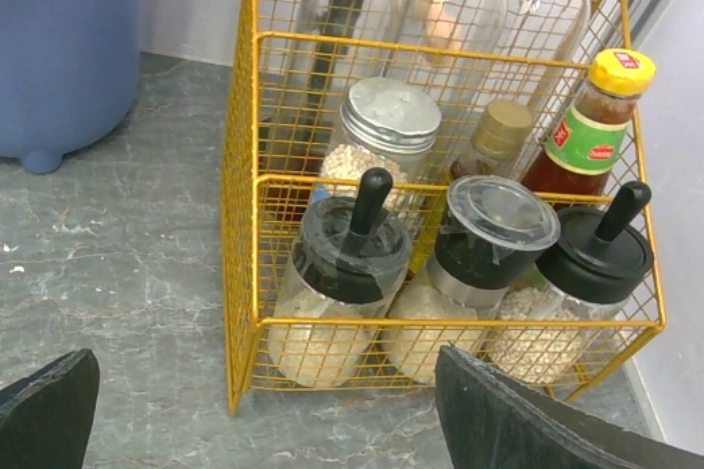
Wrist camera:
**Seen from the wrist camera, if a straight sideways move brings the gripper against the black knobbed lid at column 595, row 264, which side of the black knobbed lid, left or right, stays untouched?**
right

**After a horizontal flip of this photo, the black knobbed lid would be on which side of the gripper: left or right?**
left

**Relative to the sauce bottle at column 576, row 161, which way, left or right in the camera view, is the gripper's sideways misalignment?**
left

